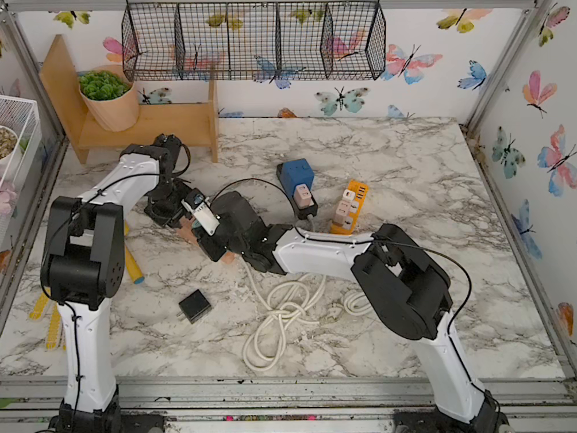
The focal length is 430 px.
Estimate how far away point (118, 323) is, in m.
0.88
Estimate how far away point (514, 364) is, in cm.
83.7
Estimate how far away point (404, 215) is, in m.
1.05
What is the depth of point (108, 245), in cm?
55.3
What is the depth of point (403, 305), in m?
0.54
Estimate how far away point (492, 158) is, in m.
1.18
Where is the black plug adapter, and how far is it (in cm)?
(193, 305), 88.6 cm
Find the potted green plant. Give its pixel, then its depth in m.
(109, 94), 1.031 m
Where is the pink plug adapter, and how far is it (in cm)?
(303, 198), 98.8 cm
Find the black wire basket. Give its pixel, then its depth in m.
(339, 31), 1.001 m
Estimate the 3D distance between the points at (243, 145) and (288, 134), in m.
0.13
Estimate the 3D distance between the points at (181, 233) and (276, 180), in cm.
28.1
